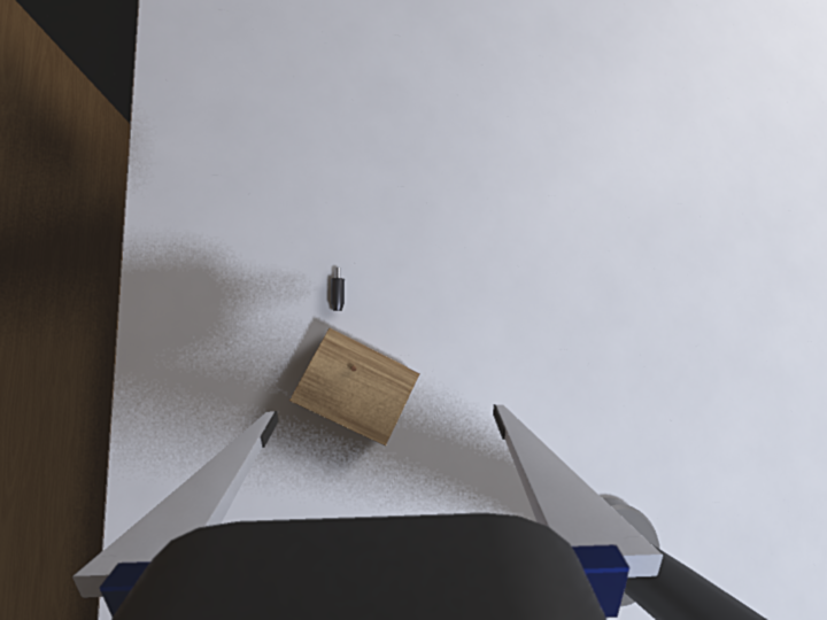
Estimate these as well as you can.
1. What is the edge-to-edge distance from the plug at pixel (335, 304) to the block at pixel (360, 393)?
~17 millimetres.
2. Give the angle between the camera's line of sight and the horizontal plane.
~77°.
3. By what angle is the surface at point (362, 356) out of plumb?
~90°.
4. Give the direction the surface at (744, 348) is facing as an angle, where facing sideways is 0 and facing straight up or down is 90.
~90°.
